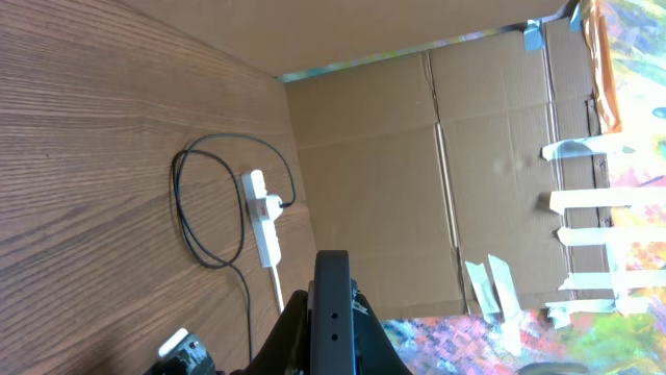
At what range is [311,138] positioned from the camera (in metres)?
1.063

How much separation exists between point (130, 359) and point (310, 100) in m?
0.833

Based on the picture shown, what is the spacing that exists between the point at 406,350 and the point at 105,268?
0.981m

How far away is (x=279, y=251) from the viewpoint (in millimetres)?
746

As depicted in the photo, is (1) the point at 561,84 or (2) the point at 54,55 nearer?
(2) the point at 54,55

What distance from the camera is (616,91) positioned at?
2.894 feet

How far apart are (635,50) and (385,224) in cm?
79.7

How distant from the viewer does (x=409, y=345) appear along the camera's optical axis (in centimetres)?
109.0

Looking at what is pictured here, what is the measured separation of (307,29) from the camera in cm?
68.0

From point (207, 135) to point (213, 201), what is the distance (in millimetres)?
117

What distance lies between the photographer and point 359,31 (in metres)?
0.748

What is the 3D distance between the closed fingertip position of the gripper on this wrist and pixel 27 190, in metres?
0.346

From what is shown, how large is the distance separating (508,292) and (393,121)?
61.5 centimetres

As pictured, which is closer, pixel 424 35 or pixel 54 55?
pixel 54 55

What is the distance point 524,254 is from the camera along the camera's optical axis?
3.222 ft

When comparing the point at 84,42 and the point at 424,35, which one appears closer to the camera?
the point at 84,42

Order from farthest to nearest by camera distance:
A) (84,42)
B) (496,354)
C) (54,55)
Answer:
(496,354), (84,42), (54,55)

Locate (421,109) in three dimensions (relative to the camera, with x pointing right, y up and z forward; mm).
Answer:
(257, 228, 987)

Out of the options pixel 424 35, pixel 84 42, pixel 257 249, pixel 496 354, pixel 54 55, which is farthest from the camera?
pixel 496 354

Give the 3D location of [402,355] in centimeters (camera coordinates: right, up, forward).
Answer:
(22.3, -54.7, 110.0)

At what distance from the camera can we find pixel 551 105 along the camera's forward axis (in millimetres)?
918

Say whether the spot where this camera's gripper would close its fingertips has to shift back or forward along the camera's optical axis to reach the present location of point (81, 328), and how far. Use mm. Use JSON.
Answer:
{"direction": "forward", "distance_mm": 232}

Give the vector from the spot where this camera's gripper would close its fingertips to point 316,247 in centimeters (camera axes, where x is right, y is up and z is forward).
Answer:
(-5.4, -15.9, 100.6)

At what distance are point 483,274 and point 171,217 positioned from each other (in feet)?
2.931

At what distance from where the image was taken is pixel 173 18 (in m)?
0.525

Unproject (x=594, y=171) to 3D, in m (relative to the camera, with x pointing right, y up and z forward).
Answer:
(0.716, 0.046, 0.918)

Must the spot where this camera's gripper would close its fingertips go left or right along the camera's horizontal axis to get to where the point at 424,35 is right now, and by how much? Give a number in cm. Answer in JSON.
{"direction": "right", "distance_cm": 23.1}
